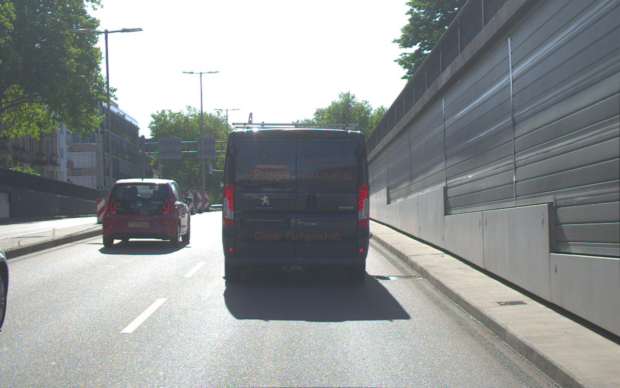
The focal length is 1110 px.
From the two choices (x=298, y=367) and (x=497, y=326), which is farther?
(x=497, y=326)

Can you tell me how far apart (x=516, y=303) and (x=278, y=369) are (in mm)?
4152

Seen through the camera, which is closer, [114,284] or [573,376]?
[573,376]

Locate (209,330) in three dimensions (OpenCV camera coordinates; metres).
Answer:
(-0.98, 1.39, 11.01)

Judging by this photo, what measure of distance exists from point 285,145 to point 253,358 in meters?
5.64

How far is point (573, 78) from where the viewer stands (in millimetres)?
10532

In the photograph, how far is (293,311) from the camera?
12615mm

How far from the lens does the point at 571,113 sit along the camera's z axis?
34.9 ft

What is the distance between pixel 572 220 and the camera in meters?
10.7

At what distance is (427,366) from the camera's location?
890 centimetres

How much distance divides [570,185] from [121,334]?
15.0ft

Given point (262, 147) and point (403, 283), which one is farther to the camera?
point (403, 283)

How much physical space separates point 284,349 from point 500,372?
2.08 m

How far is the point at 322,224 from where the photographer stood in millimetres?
14636

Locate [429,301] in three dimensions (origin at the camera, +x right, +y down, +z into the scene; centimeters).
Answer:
(150, 136, 1367)

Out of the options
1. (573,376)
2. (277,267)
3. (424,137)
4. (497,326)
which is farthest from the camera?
(424,137)

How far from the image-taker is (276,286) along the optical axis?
15.5m

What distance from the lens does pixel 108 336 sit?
10.6 m

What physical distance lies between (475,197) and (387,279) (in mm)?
1872

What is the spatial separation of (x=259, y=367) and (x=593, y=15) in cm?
423

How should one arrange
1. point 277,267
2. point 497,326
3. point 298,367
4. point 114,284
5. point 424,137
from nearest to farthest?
point 298,367 → point 497,326 → point 277,267 → point 114,284 → point 424,137

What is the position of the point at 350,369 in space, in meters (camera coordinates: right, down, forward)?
(0.34, 1.43, 8.88)

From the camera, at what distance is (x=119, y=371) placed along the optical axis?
8.72 m
